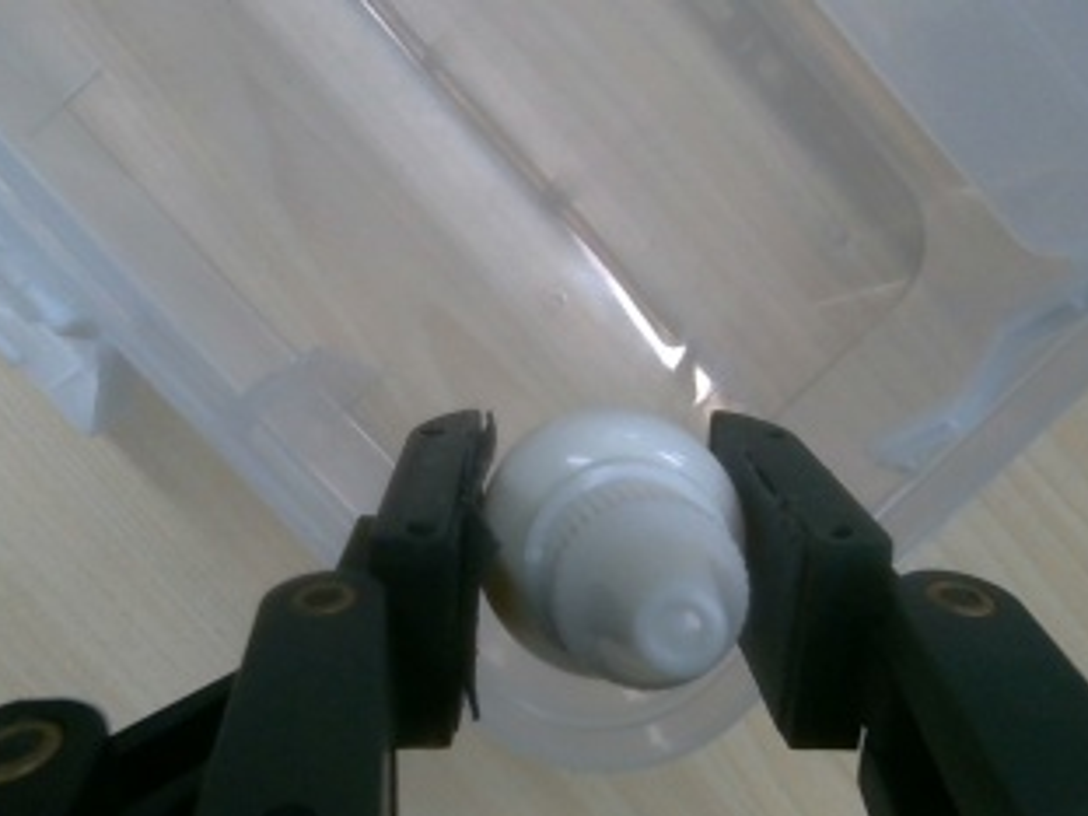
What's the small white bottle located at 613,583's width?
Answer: 25mm
